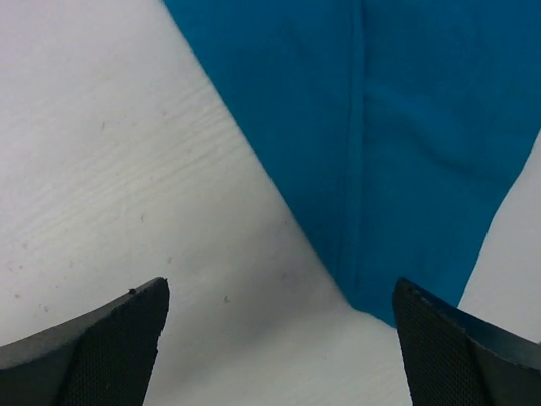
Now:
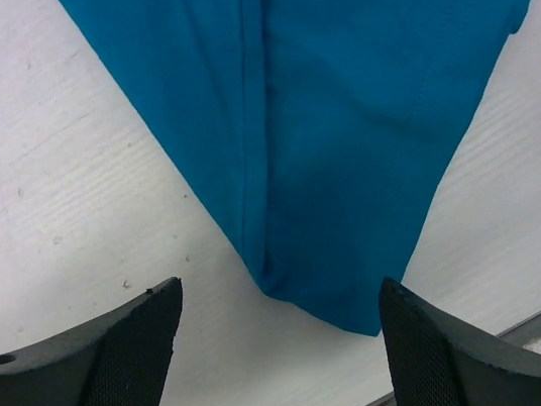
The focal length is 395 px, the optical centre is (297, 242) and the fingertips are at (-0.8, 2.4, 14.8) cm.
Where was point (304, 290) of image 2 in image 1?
[383, 303]
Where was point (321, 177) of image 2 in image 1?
[402, 210]
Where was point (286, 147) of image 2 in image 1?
[376, 186]
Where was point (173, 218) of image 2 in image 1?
[274, 243]
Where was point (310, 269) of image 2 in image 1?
[390, 286]
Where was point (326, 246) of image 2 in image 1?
[404, 268]
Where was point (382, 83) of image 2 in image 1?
[453, 136]
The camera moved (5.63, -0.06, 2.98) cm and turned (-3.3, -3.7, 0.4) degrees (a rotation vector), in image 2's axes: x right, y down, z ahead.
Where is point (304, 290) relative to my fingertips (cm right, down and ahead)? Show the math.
In image 1: (383, 303)
Lens distortion: small
Without the rotation = (383, 303) rotated by (3.3, 3.7, -0.4) degrees = (410, 280)
Shift in x = 410 − 304 = 106 px
Pixels from centre = 410 − 297 = 113 px
Depth = (focal length × move right − pixels from centre × move ahead) ÷ shift = (395 × 5.63 − 113 × 2.98) ÷ 106 = (2223.85 − 336.74) ÷ 106 = 1887.11 ÷ 106 = 17.8 cm
Right of the camera = (x − centre x) × depth ÷ focal length = (304 − 297) × 17.8 ÷ 395 = 0.3 cm
Down from the camera = (y − centre y) × depth ÷ focal length = (290 − 242) × 17.8 ÷ 395 = 2.2 cm
Offset = (right, down, depth) − fingertips = (0.3, 2.2, 17.8) − (-0.8, 2.4, 14.8) = (1.1, -0.2, 3.0) cm
Would the fingertips close on that exact spot? no
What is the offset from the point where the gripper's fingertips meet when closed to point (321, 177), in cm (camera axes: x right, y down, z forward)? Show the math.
In image 1: (402, 210)
Lens distortion: small
Without the rotation = (402, 210) rotated by (3.3, 3.7, -0.4) degrees = (430, 185)
Shift in x = 430 − 321 = 109 px
Pixels from centre = 430 − 297 = 133 px
Depth = (focal length × move right − pixels from centre × move ahead) ÷ shift = (395 × 5.63 − 133 × 2.98) ÷ 109 = (2223.85 − 396.34) ÷ 109 = 1827.51 ÷ 109 = 16.8 cm
Right of the camera = (x − centre x) × depth ÷ focal length = (321 − 297) × 16.8 ÷ 395 = 1.0 cm
Down from the camera = (y − centre y) × depth ÷ focal length = (177 − 242) × 16.8 ÷ 395 = -2.8 cm
Offset = (right, down, depth) − fingertips = (1.0, -2.8, 16.8) − (-0.8, 2.4, 14.8) = (1.8, -5.2, 2.0) cm
Would the fingertips close on that exact spot? no
